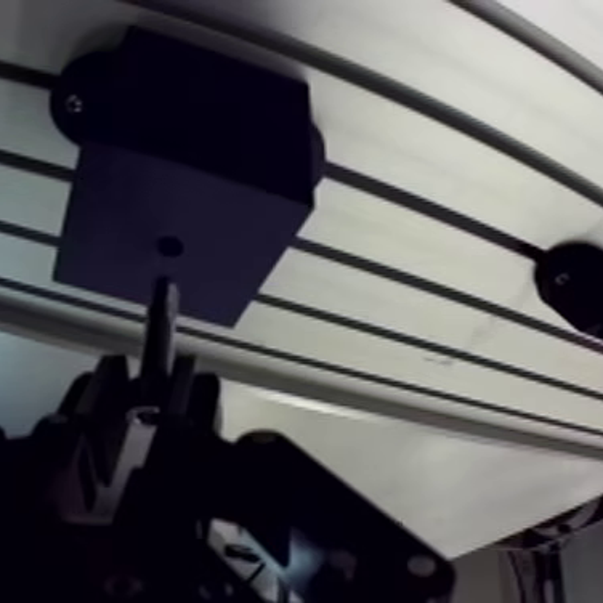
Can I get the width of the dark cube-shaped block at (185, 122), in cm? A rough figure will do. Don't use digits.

seven centimetres

